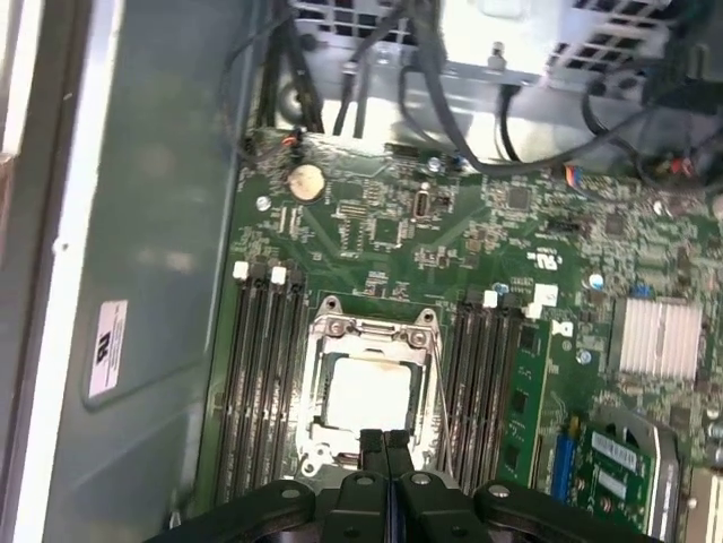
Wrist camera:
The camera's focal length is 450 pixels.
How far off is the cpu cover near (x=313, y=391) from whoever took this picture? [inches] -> 9.9
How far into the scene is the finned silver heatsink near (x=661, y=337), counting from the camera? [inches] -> 9.8
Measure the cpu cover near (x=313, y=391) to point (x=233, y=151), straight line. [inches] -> 5.6
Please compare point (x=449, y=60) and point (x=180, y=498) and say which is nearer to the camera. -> point (x=449, y=60)
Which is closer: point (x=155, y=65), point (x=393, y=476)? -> point (x=393, y=476)
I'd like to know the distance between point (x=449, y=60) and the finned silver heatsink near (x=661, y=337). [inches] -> 7.6
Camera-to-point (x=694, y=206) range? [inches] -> 10.3
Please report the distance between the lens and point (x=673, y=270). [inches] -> 10.2
